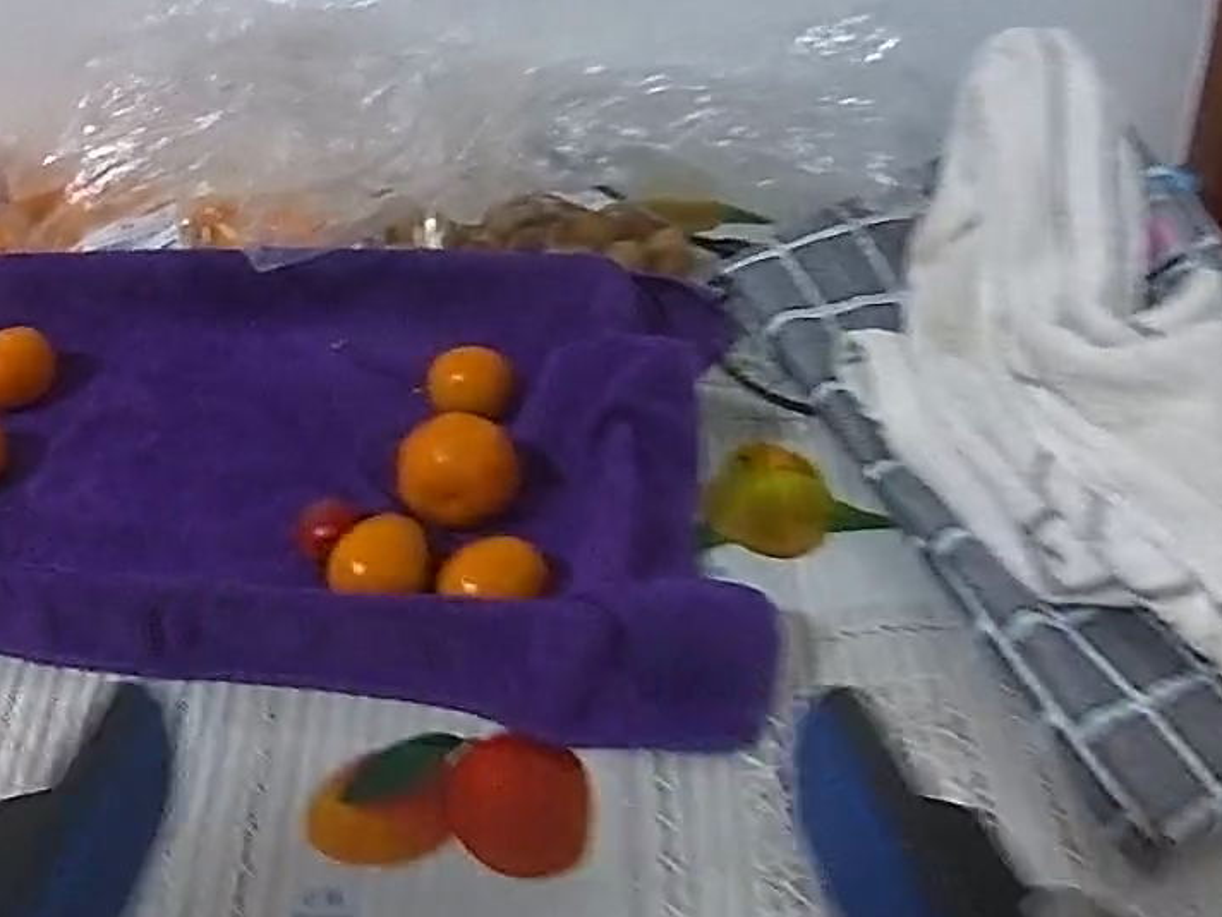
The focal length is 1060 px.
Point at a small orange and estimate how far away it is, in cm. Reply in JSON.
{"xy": [459, 469], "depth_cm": 36.5}
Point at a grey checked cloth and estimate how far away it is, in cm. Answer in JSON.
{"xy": [1173, 747], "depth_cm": 26.1}
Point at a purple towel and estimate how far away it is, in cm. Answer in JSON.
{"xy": [220, 392], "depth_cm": 45.5}
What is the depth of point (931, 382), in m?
0.367
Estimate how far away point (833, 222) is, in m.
0.466
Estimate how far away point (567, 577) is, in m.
0.347
